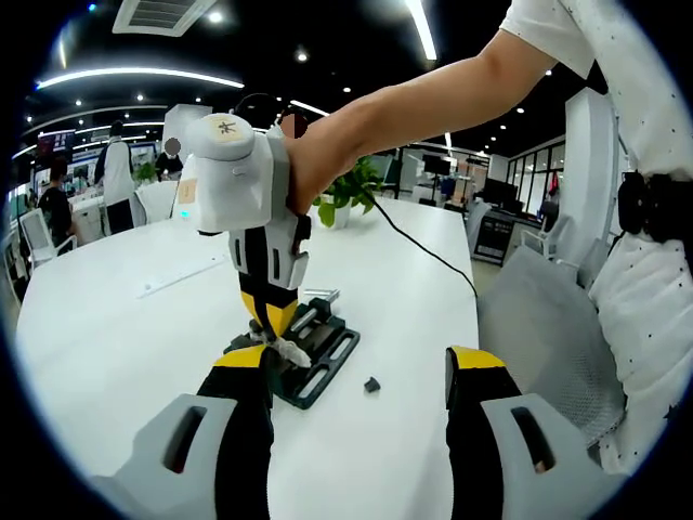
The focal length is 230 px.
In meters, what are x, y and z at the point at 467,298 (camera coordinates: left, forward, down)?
(-0.253, 0.467, 0.104)

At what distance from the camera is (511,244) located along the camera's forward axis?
248.4cm

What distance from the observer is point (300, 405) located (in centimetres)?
19.8

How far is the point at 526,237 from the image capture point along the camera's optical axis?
2.002m

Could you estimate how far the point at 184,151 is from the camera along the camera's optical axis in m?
3.729

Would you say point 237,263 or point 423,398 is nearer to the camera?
point 237,263

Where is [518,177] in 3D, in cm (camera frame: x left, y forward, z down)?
(-426.3, 465.9, -196.5)

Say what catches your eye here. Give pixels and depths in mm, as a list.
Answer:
- stopper (370, 384): 234 mm

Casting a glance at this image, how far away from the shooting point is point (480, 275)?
7.503 ft

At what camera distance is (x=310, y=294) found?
1.293ft

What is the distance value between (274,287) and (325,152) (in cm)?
12.3

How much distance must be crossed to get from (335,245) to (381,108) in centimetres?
56.6

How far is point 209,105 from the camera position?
3.908 metres

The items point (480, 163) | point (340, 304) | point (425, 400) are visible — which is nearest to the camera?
point (425, 400)

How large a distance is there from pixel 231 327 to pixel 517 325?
0.450 m

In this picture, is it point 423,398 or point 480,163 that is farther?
point 480,163

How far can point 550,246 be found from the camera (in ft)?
5.581

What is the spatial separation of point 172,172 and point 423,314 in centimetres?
398.0
